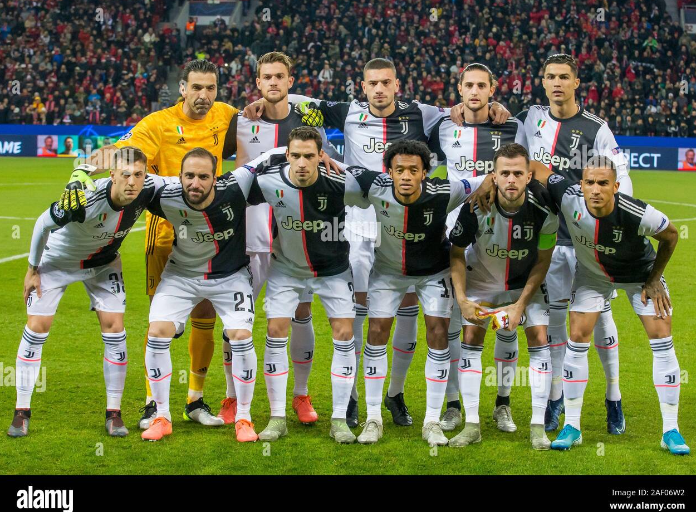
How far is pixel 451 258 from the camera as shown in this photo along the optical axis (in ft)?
18.9

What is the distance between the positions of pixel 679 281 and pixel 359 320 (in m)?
6.35

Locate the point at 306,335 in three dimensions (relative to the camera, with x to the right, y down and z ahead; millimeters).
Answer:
(-307, 590, 6312)

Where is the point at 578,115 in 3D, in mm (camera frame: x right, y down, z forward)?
(1718, -1049, 6337)

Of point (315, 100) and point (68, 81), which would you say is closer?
point (315, 100)

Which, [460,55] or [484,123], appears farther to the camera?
[460,55]

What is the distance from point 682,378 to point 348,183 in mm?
3381

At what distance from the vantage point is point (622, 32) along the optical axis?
3243 cm

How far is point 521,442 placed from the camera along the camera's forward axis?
5594mm

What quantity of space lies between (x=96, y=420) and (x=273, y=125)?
8.26 ft

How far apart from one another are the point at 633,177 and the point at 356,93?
10324 millimetres

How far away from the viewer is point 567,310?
626cm

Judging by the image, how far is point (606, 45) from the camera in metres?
30.9

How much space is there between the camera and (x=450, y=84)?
29.9 meters

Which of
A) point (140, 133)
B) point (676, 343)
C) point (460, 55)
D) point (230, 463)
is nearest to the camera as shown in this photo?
point (230, 463)

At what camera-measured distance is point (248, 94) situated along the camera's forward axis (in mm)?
30294

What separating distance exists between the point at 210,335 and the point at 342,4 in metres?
29.9

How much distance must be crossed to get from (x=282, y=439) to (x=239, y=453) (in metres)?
0.40

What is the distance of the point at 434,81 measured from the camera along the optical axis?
3006cm

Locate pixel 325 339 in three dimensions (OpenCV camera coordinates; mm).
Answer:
(-223, 822, 8436)

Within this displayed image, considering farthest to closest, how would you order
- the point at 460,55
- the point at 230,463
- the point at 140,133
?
the point at 460,55
the point at 140,133
the point at 230,463

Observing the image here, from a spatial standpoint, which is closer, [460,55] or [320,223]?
[320,223]

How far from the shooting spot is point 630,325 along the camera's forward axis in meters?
8.96
